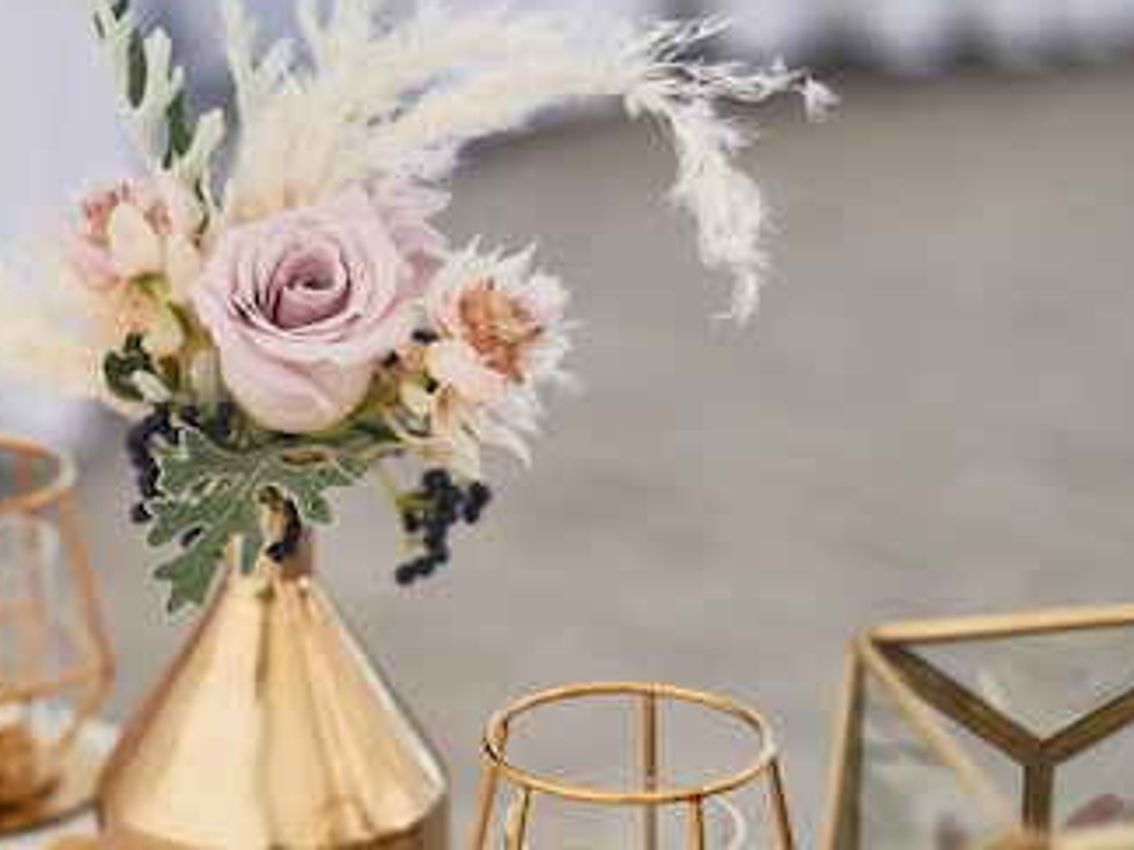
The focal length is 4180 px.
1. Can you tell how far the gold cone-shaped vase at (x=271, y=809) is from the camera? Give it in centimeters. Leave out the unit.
122.8
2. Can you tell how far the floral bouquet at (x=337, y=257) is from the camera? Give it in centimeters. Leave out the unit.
118.0
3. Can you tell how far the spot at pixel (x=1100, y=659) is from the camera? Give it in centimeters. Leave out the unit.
110.9
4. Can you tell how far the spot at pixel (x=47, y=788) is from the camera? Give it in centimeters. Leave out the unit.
138.5
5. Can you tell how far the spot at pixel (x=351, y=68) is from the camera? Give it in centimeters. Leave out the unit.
120.9
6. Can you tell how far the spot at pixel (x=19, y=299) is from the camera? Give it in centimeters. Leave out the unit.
124.9
